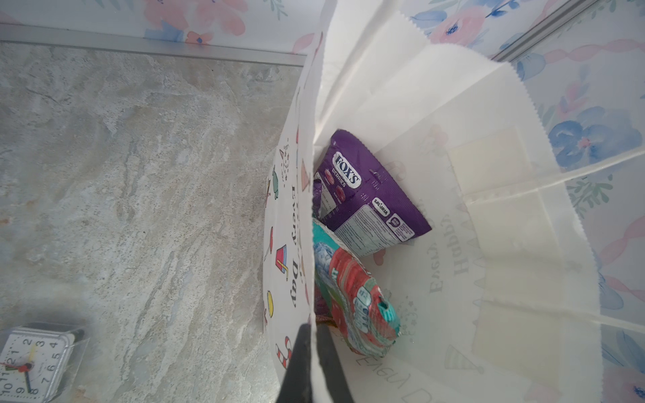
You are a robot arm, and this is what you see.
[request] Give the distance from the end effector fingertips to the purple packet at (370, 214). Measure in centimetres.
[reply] 13.7
